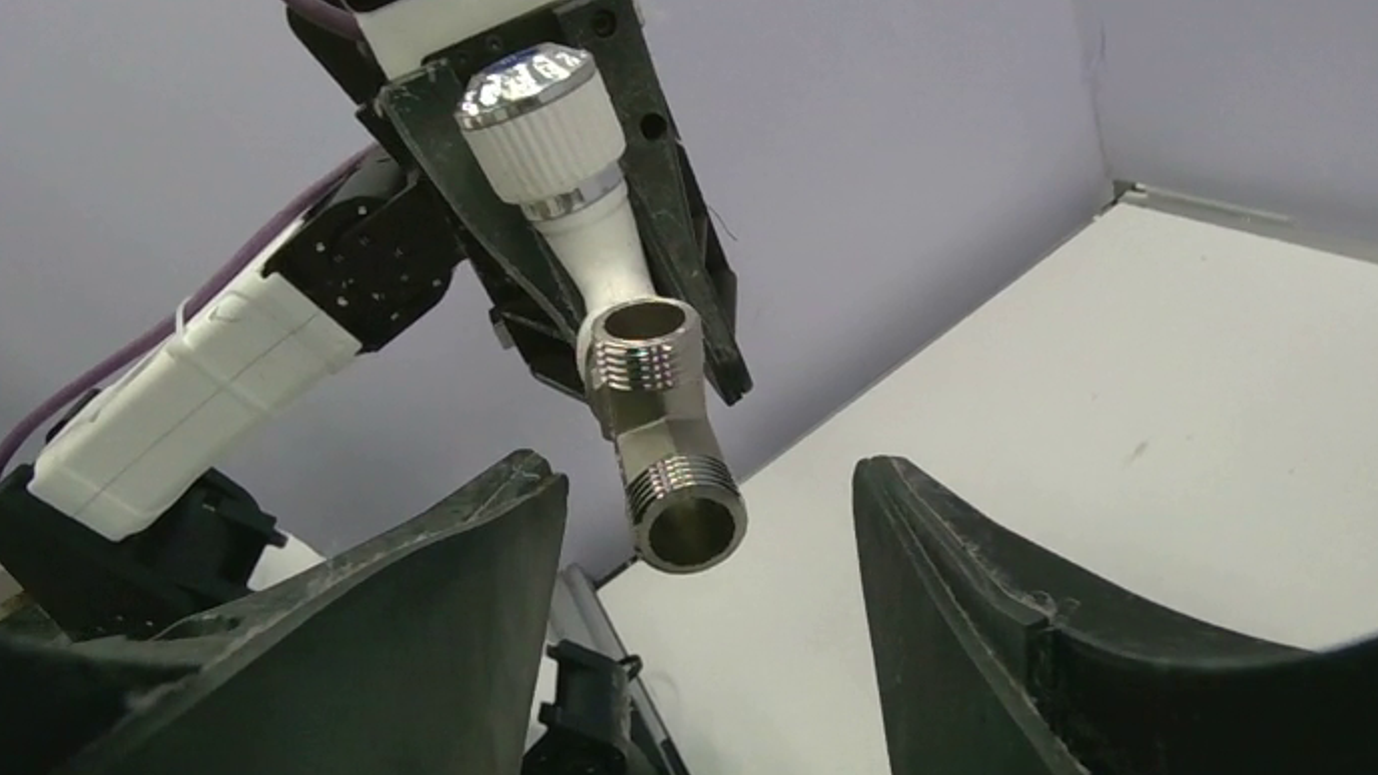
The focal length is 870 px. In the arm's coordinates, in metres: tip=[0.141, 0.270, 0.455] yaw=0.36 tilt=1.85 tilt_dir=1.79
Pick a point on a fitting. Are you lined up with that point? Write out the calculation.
Fitting: at (647, 331)
Spot straight below the gripper: (709, 478)
Gap right in the image ≈ -0.009 m
Gap up in the image ≈ 0.041 m
Image right, in the arm's axes = (cos(yaw), sin(yaw)) = (cos(0.36), sin(0.36)) = (0.936, 0.352)
Image up, in the arm's axes = (-sin(yaw), cos(yaw)) = (-0.352, 0.936)
Move = gap right · image right + gap up · image up = -0.009 · (0.936, 0.352) + 0.041 · (-0.352, 0.936) = (-0.023, 0.035) m
Target = tip + move = (0.141, 0.270) + (-0.023, 0.035) = (0.118, 0.305) m
Length of the move = √((-0.023)² + 0.035²) = 0.042 m
Lined up (within 0.02 m)? 0.042 ≥ 0.02, so no
